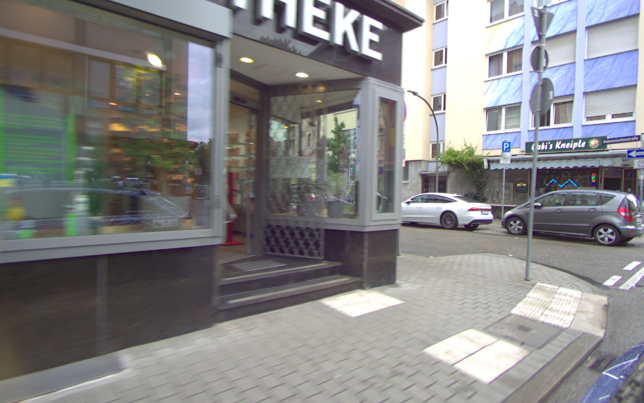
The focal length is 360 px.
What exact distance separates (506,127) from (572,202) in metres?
8.24

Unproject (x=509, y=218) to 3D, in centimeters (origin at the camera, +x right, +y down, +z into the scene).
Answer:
(661, 56, 1265)

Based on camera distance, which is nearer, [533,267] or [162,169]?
[162,169]

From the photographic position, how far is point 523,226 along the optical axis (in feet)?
40.2

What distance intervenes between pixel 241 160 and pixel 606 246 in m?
10.7

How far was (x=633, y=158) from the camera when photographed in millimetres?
14144

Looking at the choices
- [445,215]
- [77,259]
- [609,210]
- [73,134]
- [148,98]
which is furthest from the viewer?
[445,215]

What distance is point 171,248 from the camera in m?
3.19

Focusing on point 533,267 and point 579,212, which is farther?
point 579,212

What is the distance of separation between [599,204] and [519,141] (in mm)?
7803

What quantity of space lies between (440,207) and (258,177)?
35.1 ft

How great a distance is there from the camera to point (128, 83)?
3.09 m

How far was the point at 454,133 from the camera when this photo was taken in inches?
798

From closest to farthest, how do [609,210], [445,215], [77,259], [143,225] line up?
[77,259]
[143,225]
[609,210]
[445,215]

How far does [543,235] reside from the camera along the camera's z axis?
12134mm

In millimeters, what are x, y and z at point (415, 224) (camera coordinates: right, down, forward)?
(4193, 1013, 16130)

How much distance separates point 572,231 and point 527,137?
769 centimetres

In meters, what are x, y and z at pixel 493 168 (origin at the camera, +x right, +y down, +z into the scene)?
(8.28, -1.56, 17.36)

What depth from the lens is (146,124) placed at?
345 cm

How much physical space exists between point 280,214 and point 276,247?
0.47m

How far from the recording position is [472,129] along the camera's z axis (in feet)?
63.9

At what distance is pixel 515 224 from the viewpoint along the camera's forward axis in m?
12.4

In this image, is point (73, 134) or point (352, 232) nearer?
point (73, 134)
